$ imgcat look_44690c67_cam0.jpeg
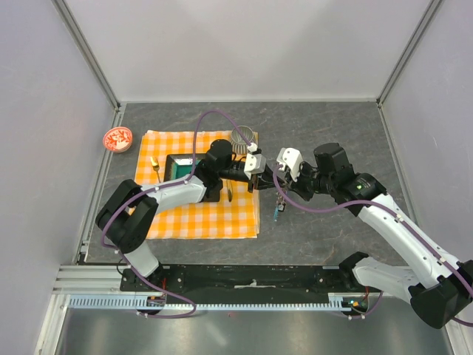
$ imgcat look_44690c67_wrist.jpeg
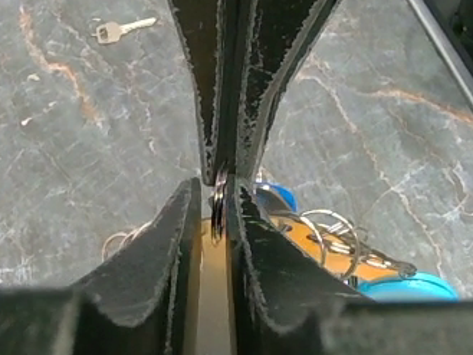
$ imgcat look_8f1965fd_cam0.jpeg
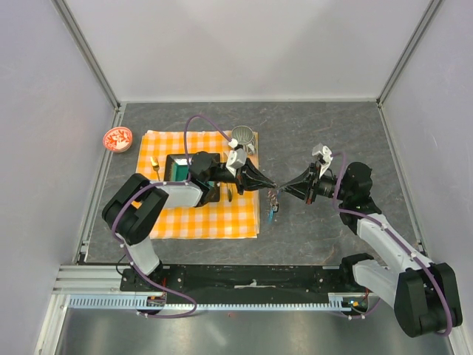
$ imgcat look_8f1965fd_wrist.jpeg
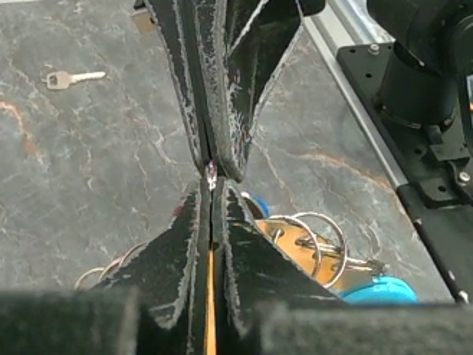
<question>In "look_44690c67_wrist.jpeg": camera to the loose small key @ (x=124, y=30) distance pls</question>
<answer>It's roughly 478 millimetres from the lens.</answer>
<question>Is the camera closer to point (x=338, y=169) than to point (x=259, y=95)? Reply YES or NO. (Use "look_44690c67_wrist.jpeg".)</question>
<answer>NO</answer>
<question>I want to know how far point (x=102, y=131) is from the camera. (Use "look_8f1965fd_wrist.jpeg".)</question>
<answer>460 millimetres, roughly.</answer>
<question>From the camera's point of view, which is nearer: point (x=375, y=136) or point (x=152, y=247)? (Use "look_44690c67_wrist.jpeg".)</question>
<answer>It's point (x=152, y=247).</answer>
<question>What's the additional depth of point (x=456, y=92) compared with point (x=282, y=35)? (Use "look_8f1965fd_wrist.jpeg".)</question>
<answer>Roughly 242 millimetres farther from the camera.</answer>
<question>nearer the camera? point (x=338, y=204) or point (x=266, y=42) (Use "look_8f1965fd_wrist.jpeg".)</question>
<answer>I'd say point (x=266, y=42).</answer>
